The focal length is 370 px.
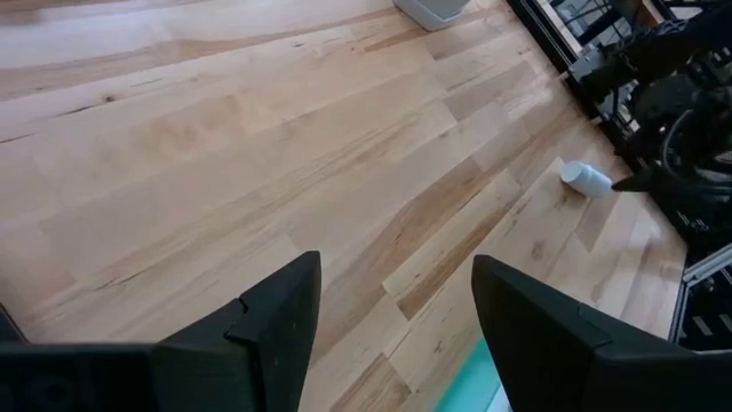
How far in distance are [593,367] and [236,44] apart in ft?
1.30

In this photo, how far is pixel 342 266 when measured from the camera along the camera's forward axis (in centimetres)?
33.2

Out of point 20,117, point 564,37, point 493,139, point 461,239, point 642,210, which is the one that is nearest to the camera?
point 20,117

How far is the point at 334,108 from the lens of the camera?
1.304ft

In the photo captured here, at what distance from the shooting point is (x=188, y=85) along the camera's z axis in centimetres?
32.2

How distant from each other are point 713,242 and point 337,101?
75.5 centimetres

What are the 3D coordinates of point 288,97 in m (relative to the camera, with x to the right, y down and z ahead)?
(-0.080, -0.112, 0.372)

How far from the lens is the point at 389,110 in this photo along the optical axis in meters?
0.44

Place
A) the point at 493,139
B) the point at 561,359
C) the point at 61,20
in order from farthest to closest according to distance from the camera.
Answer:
the point at 493,139
the point at 61,20
the point at 561,359

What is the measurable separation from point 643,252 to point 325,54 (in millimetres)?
607

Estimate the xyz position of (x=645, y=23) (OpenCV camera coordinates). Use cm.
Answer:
(104.9, -70.2, 138.7)

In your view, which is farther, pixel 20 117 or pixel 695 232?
pixel 695 232

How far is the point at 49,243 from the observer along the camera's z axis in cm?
23.3

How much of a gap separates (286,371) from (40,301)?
0.759ft

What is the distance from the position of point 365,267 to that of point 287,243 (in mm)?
76

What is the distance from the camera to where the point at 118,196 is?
26.3cm

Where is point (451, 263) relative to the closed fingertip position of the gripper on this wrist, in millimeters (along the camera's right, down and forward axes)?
(79, 40, 288)

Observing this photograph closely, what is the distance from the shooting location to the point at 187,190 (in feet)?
0.94

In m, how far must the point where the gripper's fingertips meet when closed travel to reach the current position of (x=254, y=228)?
0.22

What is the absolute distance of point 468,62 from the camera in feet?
1.87

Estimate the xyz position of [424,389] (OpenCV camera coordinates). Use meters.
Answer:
(0.050, 0.160, 0.326)

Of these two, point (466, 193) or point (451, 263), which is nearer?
point (451, 263)

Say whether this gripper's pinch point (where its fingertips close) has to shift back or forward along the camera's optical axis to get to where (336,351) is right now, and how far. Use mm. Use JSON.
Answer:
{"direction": "forward", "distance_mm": 191}

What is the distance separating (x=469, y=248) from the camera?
1.377 ft

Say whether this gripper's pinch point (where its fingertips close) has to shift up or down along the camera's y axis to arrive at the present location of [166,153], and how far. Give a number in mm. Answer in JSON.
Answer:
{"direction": "up", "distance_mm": 63}

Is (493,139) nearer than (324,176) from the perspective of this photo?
No

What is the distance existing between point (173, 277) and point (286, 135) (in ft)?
0.53
